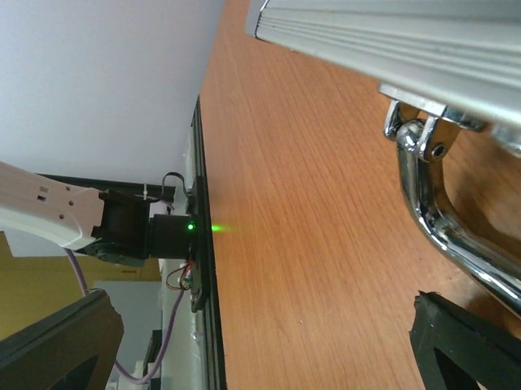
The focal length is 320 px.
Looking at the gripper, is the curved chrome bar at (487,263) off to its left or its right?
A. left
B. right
B
